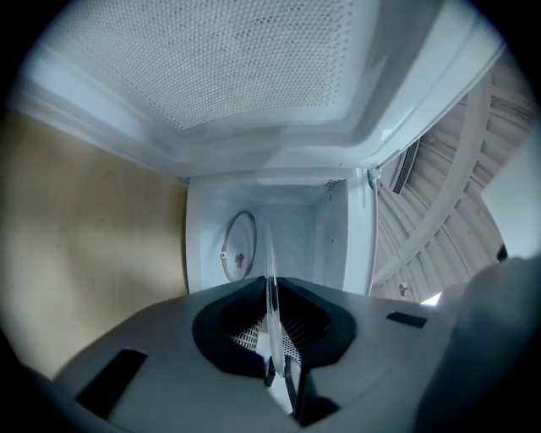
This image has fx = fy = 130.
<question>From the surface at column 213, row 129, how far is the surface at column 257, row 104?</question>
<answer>39 mm</answer>
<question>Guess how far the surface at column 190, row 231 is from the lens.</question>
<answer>162 mm</answer>
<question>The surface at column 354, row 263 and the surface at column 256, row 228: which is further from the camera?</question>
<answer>the surface at column 256, row 228</answer>
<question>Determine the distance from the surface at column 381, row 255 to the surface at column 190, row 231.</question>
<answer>3494 mm</answer>
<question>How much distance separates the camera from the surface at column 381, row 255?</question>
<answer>2301 mm</answer>
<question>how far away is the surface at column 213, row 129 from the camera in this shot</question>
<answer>79 mm</answer>
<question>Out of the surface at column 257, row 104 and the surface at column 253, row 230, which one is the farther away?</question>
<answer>the surface at column 253, row 230</answer>
